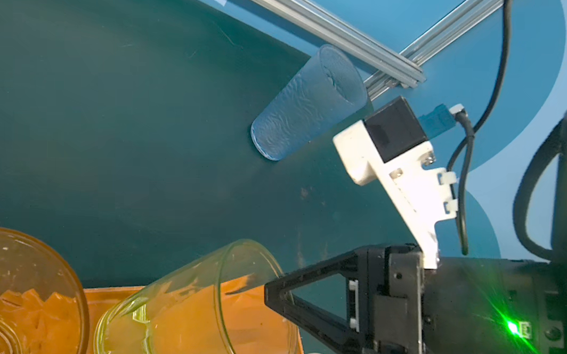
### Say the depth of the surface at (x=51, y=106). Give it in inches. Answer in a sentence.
Seen from the camera, the surface at (x=51, y=106) lies at a depth of 12.4 inches.

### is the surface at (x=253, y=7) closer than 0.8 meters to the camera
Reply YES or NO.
YES

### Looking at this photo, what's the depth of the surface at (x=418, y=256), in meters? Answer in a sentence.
Looking through the camera, the surface at (x=418, y=256) is about 0.179 meters away.

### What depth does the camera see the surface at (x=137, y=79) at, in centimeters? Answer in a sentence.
The estimated depth of the surface at (x=137, y=79) from the camera is 40.2 centimeters.

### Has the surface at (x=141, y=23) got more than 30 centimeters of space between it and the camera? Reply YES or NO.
YES

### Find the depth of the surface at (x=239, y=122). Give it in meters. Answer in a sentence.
Seen from the camera, the surface at (x=239, y=122) lies at a depth of 0.494 meters.

